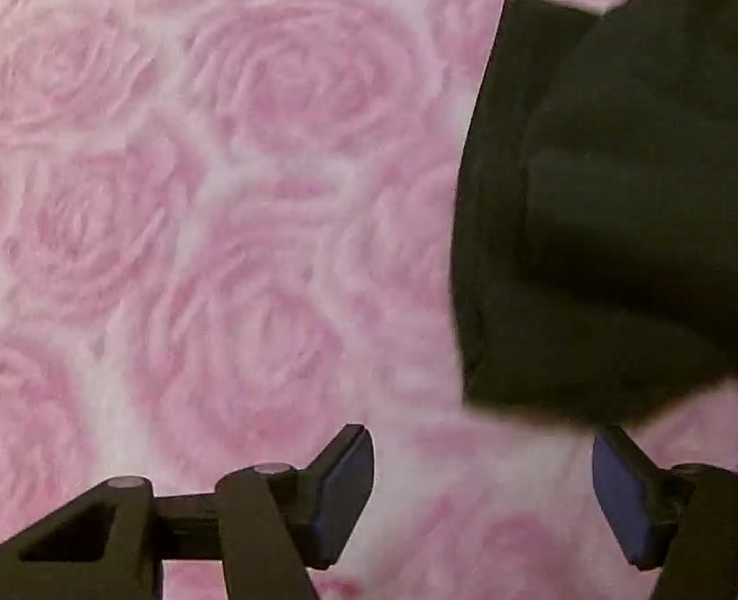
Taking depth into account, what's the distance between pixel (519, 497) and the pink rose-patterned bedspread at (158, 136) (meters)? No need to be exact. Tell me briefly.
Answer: Best guess: 0.25 m.
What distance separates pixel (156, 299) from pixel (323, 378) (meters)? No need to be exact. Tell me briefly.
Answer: Looks like 0.09 m.
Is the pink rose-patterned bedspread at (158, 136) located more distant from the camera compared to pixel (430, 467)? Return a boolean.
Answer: true
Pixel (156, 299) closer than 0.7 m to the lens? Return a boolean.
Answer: true
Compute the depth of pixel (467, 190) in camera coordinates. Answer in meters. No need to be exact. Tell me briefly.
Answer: Roughly 0.30 m from the viewpoint.
